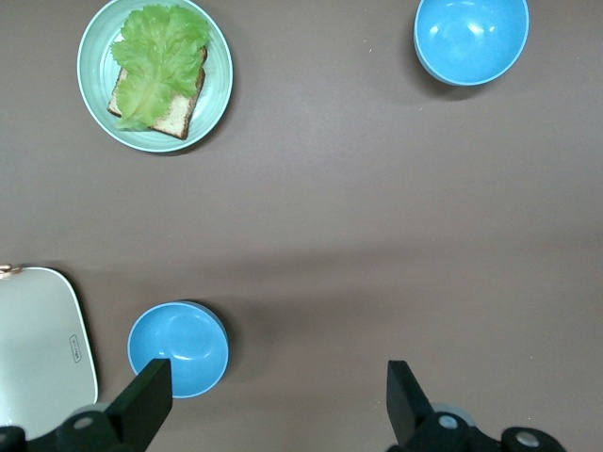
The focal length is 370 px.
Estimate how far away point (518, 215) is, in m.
0.509
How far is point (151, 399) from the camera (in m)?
0.130
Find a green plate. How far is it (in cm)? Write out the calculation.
Location: (97, 68)
Edge pixels: (77, 76), (232, 76)
Size in pixels = 232 − 77 = 155 px
Real size ≈ 20.2 cm
Depth = focal length × real size ÷ size in pixels = 370 × 20.2 ÷ 155 = 48.2 cm
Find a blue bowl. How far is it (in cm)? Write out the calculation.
Location: (467, 41)
Edge pixels: (415, 42), (525, 42)
Size in pixels = 525 − 415 = 110 px
Real size ≈ 12.7 cm
Depth = focal length × real size ÷ size in pixels = 370 × 12.7 ÷ 110 = 42.7 cm
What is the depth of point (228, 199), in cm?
51.3
